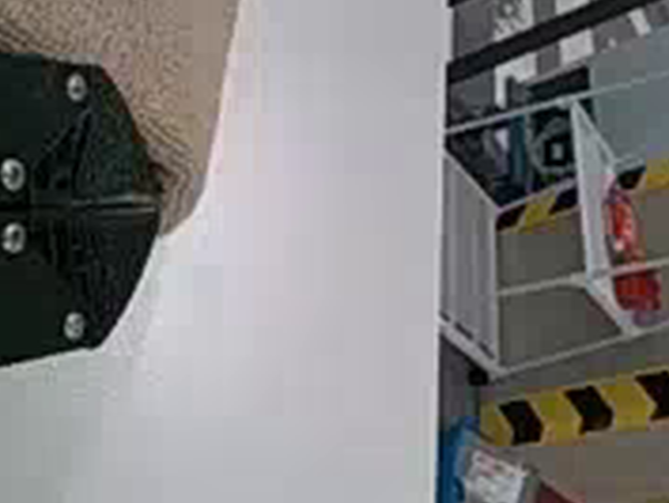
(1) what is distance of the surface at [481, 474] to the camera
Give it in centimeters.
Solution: 192.3 centimeters
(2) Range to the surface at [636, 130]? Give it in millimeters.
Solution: 2304 millimeters
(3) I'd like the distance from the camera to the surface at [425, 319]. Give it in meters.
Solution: 0.390 meters
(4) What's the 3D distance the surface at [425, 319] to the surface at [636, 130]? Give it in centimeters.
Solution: 212.7 centimeters
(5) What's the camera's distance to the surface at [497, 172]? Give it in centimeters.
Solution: 263.6 centimeters
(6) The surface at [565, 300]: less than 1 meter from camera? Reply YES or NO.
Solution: NO
